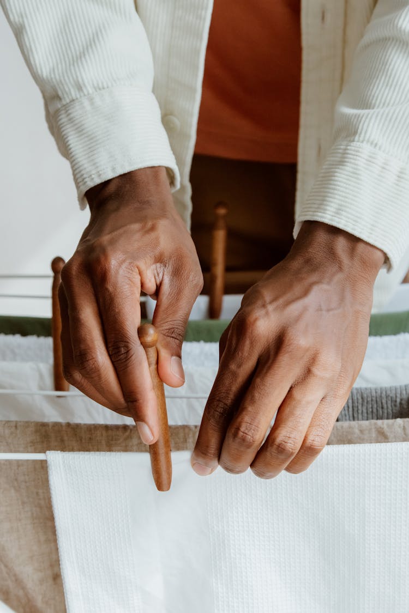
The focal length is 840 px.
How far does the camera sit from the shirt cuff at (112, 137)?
Around 61.2 cm.
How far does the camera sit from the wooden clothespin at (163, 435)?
Around 53.0 cm.
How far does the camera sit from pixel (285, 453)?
Around 49.6 cm.
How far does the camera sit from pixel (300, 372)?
Around 49.7 cm.
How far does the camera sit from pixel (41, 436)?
Around 59.4 cm.
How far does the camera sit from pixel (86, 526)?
Around 58.5 cm.
